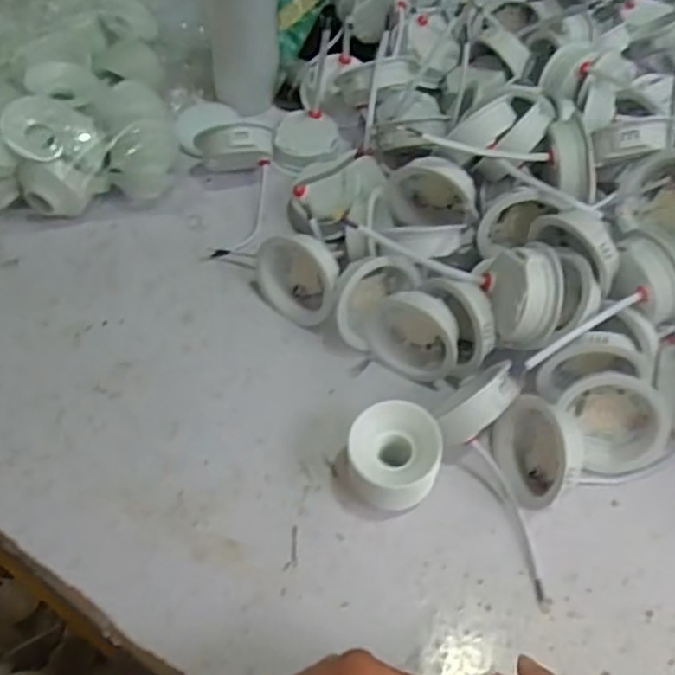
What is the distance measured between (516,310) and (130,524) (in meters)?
0.29

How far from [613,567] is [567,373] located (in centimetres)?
13.2

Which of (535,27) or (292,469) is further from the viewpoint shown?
(535,27)

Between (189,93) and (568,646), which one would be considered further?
(189,93)

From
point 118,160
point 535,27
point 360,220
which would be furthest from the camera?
point 535,27

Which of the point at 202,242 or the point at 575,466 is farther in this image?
the point at 202,242

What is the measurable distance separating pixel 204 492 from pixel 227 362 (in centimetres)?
10.2

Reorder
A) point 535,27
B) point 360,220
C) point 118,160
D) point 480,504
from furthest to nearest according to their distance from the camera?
point 535,27 > point 118,160 > point 360,220 > point 480,504

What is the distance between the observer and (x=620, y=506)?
458 millimetres

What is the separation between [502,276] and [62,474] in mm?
332

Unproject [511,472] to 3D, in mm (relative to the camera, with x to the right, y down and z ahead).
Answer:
(120, 93, 470)

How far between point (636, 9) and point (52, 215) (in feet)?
2.04

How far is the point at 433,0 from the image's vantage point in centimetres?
74.2

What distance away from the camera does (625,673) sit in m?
0.41

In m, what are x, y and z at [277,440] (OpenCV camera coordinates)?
(-0.042, 0.073, 0.482)

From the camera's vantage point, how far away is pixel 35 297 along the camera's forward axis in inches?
21.65

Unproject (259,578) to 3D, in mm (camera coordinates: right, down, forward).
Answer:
(-50, 153, 435)

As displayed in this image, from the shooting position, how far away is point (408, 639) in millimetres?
417

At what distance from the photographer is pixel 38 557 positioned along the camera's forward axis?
443mm

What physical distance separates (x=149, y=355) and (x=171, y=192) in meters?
0.16

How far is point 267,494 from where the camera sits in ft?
1.52

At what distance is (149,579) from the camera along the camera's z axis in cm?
43.4

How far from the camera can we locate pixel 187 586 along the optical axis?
431 millimetres
